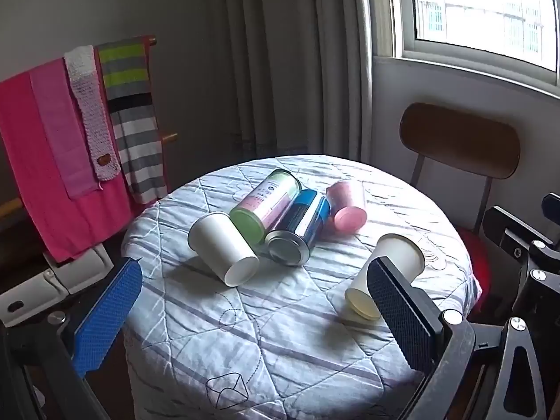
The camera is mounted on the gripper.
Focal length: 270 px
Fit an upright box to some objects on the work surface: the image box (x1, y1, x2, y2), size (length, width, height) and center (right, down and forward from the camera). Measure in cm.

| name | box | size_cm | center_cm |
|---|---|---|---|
| white paper cup | [188, 212, 259, 286] | [8.2, 6.1, 6.4] | [-7.5, 6.0, 35.5] |

